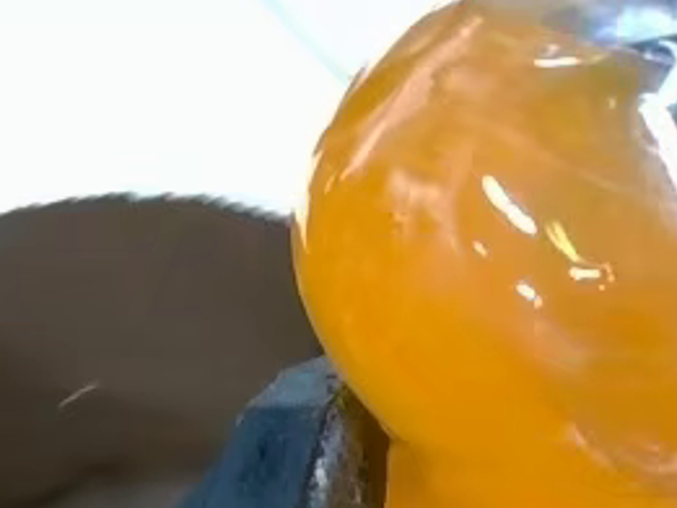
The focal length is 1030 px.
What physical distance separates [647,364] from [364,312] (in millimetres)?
21

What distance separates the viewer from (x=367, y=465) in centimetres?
8.4

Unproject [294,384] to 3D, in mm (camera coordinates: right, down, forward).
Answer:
(-3, 11, 87)

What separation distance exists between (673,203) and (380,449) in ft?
0.11

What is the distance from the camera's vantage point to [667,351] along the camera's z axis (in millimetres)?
67

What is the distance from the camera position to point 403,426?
0.261 feet

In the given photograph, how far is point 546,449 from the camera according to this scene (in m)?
0.07

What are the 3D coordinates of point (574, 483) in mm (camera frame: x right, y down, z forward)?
(17, 17, 73)

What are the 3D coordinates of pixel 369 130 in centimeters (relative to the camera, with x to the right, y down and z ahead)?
(0.3, -0.9, 7.9)

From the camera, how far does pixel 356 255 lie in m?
0.08

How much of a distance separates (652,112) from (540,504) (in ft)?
0.10

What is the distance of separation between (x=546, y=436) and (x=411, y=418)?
0.44 inches

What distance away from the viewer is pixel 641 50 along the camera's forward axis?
2.69 inches

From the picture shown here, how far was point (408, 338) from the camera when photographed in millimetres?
75

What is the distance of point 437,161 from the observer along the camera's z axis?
0.245 ft

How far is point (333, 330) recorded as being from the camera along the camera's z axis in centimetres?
8.0
